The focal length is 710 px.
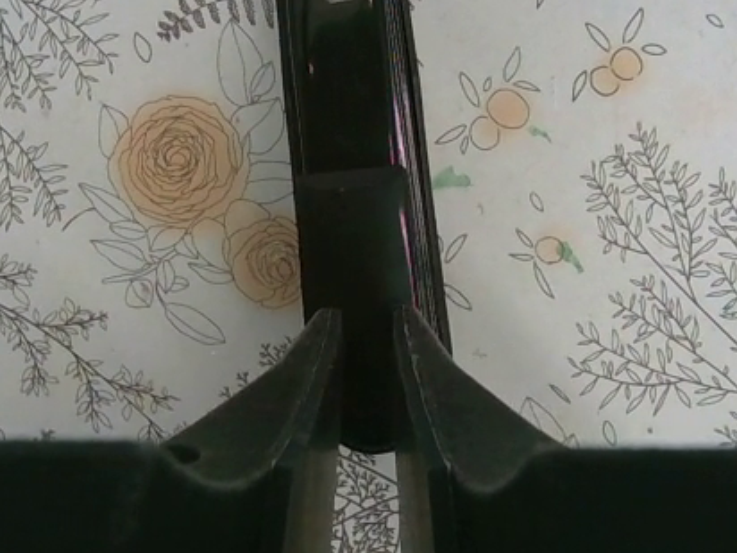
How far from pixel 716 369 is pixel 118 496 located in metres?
0.208

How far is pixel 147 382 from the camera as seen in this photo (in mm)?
215

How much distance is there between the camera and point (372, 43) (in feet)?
0.535

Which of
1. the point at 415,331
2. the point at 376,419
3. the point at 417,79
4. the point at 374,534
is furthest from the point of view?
the point at 374,534

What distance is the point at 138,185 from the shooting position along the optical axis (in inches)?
8.24

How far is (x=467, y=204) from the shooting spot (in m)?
0.206

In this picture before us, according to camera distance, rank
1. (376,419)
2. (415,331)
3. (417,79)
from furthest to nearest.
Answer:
(417,79) → (376,419) → (415,331)

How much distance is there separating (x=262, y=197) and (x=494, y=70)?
3.06 inches

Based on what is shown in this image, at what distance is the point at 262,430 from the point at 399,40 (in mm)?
123

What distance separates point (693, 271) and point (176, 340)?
154 millimetres

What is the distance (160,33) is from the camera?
20.5cm

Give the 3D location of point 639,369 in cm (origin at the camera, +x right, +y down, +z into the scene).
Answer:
(8.0, 2.7, 20.8)

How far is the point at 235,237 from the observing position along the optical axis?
20.9cm

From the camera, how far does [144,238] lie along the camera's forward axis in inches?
8.29

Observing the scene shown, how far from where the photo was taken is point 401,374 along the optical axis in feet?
0.344

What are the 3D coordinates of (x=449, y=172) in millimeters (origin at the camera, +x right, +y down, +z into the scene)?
(24, -31, 205)

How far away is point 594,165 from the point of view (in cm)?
20.3

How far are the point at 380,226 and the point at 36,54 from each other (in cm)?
13.0

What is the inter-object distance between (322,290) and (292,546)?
0.085 m

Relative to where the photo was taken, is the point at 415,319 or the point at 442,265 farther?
the point at 442,265

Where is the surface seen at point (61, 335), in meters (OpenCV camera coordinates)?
(-0.093, 0.018, 0.214)

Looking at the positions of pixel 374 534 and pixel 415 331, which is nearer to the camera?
pixel 415 331

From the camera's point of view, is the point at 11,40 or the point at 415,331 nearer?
the point at 415,331
